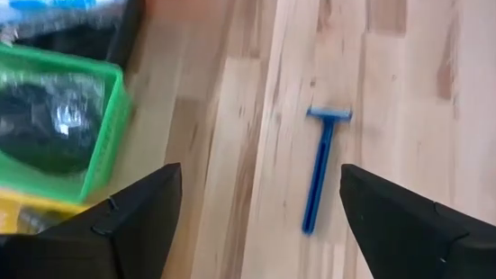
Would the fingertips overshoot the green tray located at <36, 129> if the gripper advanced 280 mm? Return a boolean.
True
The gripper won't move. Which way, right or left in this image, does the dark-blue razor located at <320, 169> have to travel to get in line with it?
left
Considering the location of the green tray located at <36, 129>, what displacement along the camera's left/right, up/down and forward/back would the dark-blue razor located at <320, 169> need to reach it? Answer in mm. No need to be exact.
left by 251 / up by 37 / back by 13
